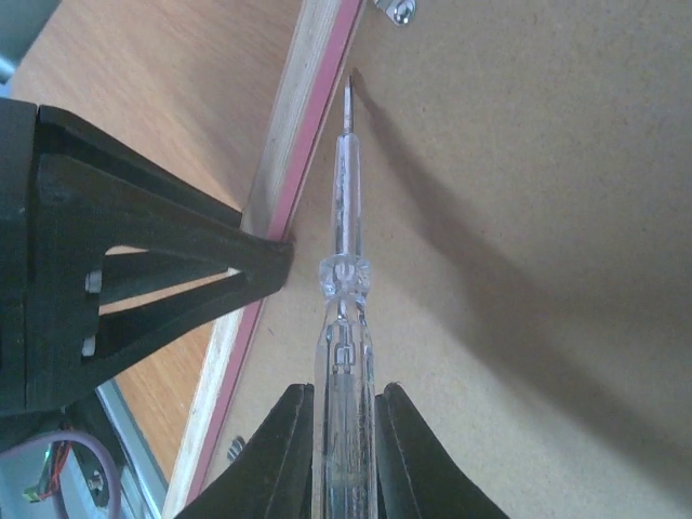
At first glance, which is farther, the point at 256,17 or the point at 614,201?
the point at 256,17

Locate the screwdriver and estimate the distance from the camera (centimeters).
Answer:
(344, 216), 10.4 centimeters

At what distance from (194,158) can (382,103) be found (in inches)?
4.49

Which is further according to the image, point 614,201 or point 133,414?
point 133,414

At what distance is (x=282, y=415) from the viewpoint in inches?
2.88

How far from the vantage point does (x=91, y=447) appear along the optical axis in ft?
0.999

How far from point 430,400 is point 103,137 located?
5.10 inches

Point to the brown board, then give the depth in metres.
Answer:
(519, 216), 0.107 metres

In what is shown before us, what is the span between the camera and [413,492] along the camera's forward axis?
0.172 feet

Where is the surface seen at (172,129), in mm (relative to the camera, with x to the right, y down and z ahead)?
(-88, -66, 219)

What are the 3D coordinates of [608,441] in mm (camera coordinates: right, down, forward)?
(63, 44, 99)

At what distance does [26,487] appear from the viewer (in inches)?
13.86

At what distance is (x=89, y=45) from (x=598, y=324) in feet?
1.082

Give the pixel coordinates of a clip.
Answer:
(397, 9)

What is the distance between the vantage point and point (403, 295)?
0.133m

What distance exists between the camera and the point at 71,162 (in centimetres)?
9.9

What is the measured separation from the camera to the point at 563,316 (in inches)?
4.05

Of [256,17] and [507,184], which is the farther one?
[256,17]

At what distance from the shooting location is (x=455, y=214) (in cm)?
11.9

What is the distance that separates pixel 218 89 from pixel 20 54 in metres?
0.330
